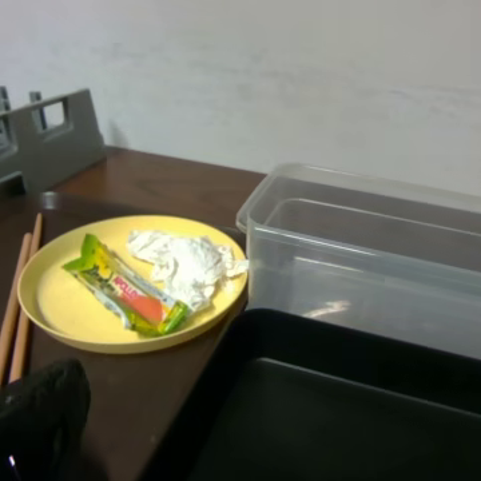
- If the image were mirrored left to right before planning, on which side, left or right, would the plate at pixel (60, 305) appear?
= right
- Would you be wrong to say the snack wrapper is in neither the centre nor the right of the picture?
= no
